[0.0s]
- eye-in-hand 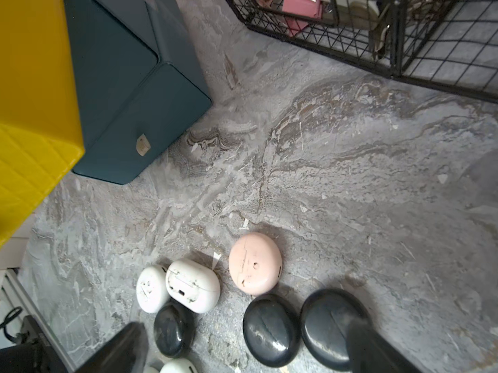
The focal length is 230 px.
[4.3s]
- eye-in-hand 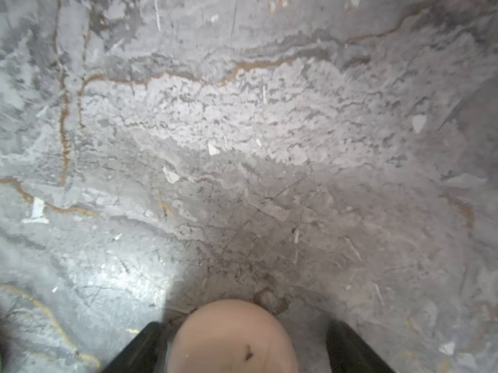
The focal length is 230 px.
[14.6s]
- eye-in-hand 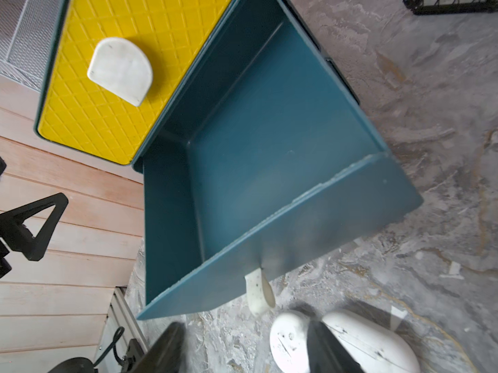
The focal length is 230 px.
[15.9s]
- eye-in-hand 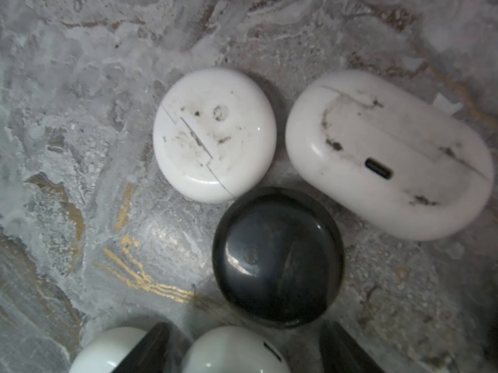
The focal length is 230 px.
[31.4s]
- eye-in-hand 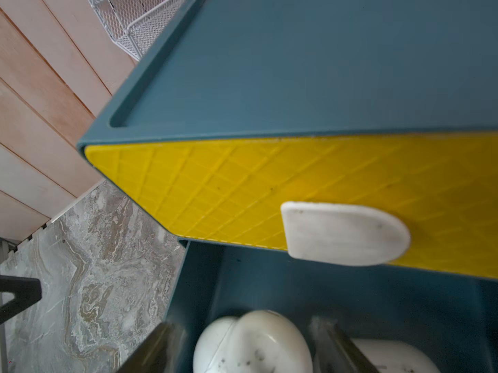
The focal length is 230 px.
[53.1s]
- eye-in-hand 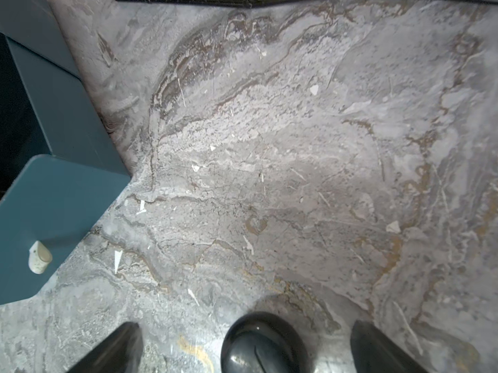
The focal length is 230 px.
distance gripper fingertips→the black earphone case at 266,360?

3.3 centimetres.

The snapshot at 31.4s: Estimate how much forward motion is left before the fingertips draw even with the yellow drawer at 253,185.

0.7 centimetres.

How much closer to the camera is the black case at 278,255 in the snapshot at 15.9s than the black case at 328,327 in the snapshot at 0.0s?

7.6 centimetres.

